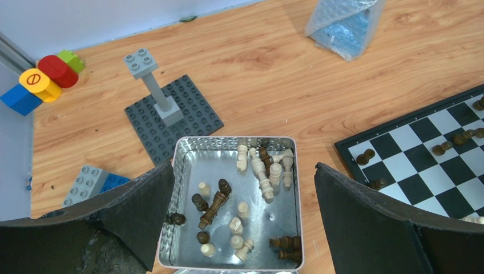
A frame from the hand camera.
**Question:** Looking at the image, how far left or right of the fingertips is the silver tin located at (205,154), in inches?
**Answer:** 2.5 to the left

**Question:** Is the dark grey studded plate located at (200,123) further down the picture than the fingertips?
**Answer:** No

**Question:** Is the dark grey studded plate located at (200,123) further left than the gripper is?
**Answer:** Yes

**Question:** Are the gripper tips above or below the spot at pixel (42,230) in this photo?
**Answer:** Above

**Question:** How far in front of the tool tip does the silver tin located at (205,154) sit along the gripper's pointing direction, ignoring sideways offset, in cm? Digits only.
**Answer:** 14.8

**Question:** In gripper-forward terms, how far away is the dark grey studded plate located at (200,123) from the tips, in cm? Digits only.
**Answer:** 20.0

